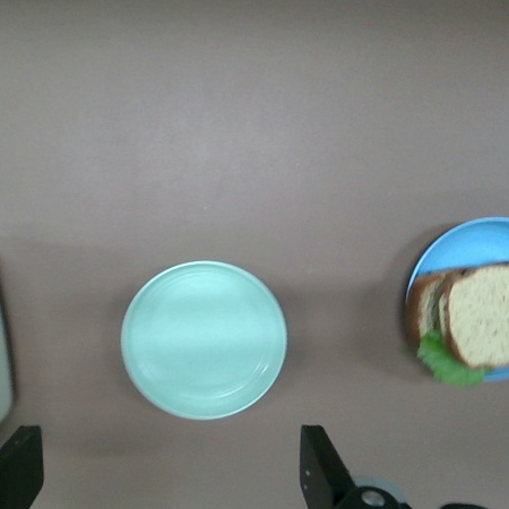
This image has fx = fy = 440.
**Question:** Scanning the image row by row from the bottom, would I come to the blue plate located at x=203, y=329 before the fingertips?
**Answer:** no

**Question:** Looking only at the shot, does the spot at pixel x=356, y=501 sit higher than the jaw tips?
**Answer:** no

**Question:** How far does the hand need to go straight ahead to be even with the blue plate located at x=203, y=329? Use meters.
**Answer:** 0.381 m

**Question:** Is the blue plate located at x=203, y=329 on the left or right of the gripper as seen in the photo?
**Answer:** right

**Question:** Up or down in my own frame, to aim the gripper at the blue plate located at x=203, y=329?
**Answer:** down

